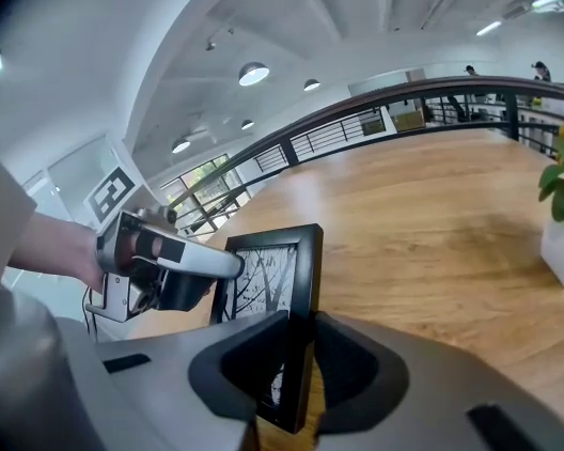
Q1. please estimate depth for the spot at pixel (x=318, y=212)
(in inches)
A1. Roughly 12.1 inches

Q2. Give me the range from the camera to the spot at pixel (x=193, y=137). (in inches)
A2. Roughly 161.1 inches

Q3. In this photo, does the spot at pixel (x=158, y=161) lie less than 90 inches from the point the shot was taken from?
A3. Nope

